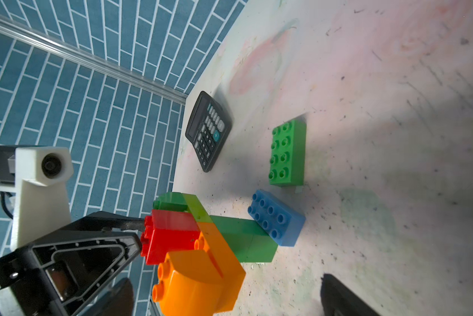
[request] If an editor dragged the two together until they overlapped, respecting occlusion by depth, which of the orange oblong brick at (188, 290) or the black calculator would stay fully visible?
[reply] The orange oblong brick.
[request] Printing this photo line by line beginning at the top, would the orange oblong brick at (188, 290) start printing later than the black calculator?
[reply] Yes.
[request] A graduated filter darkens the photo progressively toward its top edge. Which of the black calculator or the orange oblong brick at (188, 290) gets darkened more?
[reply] The black calculator.
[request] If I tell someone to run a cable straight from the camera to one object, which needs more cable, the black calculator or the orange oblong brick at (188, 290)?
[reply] The black calculator.
